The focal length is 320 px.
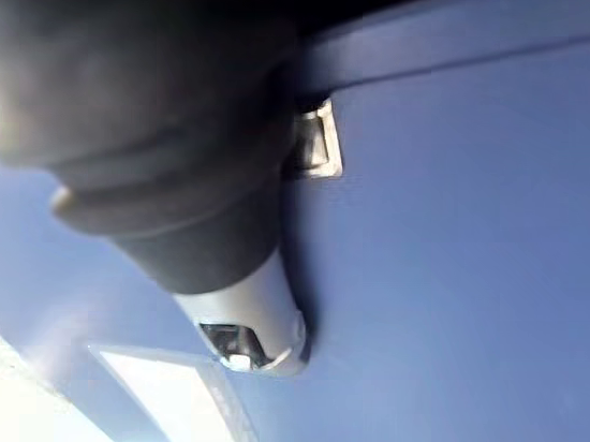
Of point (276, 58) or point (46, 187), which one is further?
point (46, 187)

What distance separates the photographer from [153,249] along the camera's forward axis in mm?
69

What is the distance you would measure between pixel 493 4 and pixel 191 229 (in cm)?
6.8

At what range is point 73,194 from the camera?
60 mm

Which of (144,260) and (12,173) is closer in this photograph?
(144,260)

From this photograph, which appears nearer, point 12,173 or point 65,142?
point 65,142

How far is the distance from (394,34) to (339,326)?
83 millimetres

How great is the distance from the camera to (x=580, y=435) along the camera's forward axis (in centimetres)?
12.6

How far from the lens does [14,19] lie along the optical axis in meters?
0.042

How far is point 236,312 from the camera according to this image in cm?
8.9

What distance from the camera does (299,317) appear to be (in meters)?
0.103

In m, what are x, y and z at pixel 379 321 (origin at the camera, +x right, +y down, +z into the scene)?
(0.026, 0.032, 0.101)

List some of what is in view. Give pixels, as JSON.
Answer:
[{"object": "blue cover", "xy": [465, 236]}]

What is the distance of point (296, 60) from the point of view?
66 mm

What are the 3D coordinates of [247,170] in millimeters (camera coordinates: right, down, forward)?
(-9, -10, 62)

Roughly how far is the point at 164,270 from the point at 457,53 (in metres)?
0.074

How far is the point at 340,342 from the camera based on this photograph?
111 mm
